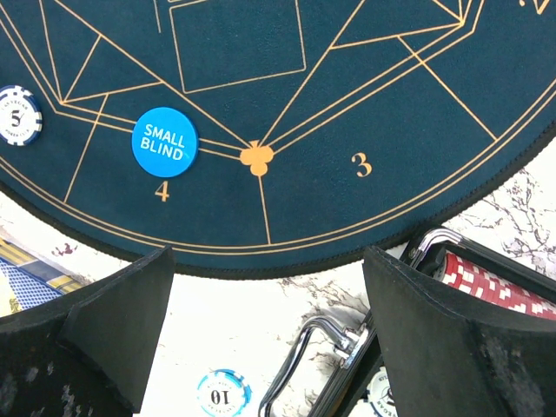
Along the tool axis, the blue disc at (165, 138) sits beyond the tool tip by 118 millimetres.
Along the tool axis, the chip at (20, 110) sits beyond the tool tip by 146 millimetres.
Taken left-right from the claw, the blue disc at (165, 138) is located 77 millimetres to the left.
